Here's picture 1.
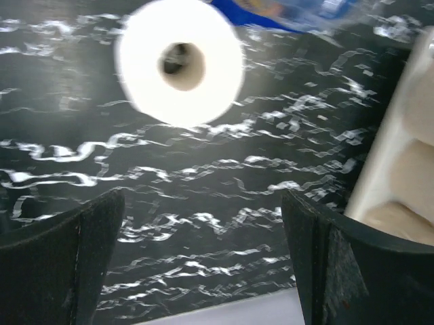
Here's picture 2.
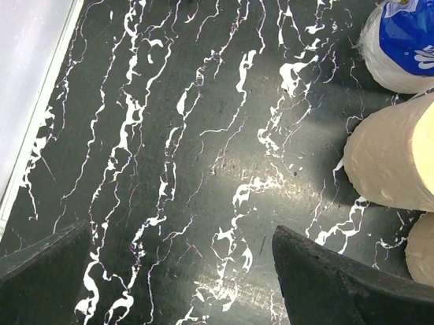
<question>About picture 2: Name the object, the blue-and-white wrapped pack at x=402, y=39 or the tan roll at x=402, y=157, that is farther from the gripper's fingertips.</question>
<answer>the blue-and-white wrapped pack</answer>
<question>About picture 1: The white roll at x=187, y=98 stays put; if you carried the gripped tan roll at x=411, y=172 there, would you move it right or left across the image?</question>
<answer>left</answer>
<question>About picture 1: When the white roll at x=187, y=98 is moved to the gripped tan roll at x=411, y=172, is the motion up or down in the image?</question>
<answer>down</answer>
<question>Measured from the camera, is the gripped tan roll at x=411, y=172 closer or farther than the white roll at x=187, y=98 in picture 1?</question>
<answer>farther</answer>
